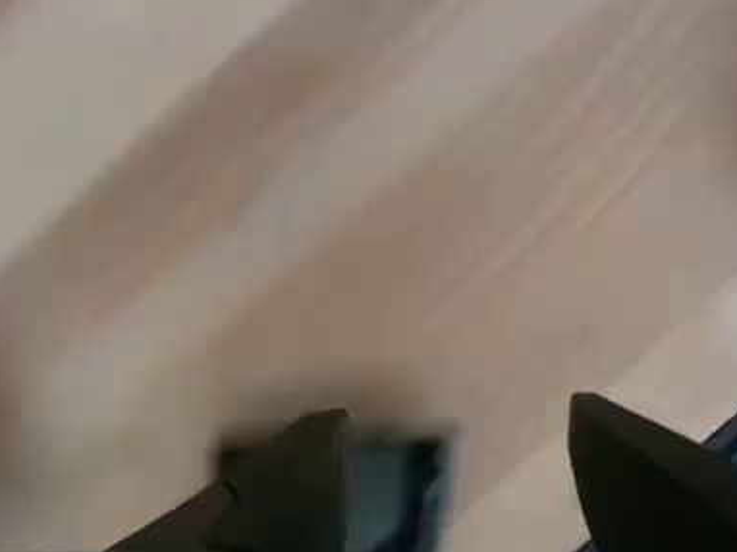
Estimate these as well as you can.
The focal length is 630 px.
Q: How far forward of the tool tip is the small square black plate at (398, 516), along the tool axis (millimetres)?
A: 54 mm.
